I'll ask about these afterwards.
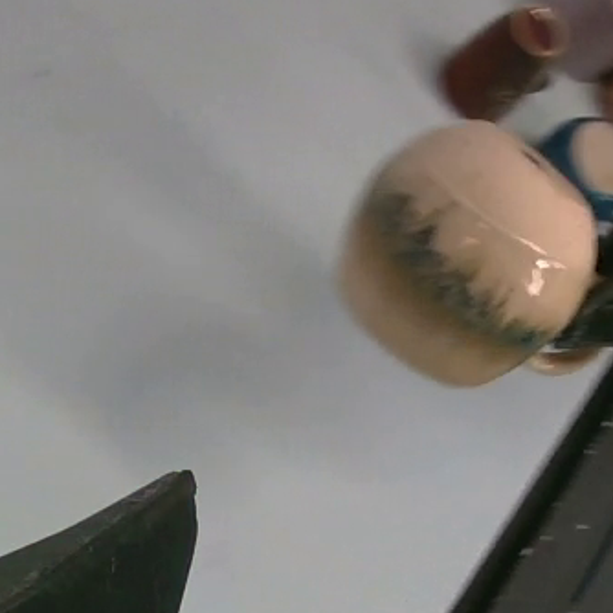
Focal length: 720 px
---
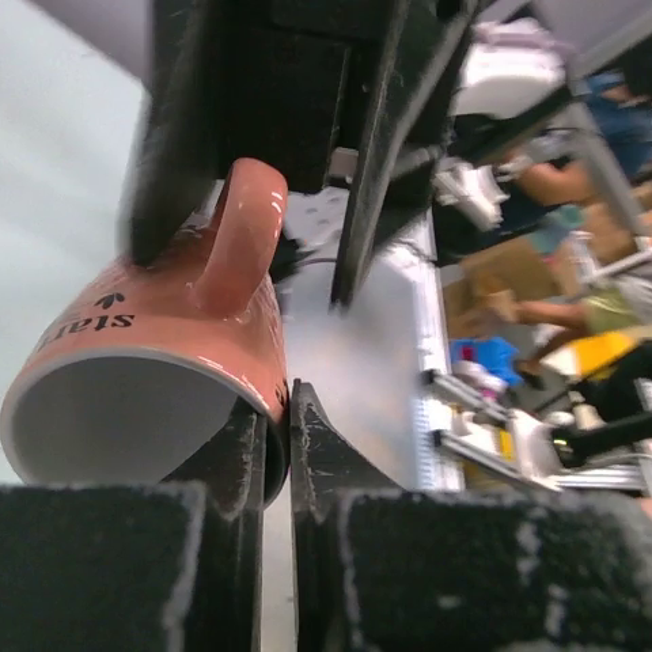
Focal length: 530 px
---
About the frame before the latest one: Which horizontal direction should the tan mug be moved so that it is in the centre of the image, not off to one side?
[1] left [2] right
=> [1] left
